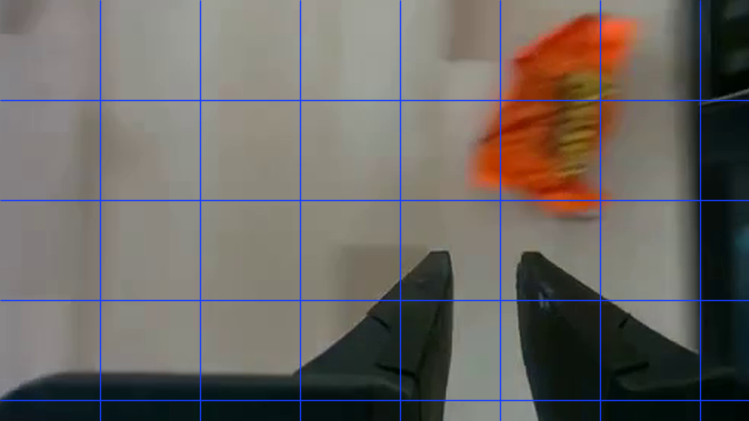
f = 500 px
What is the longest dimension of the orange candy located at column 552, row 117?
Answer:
2.5 inches
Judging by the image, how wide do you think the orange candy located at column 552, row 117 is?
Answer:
1.7 inches
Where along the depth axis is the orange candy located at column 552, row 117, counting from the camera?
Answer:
6.8 inches
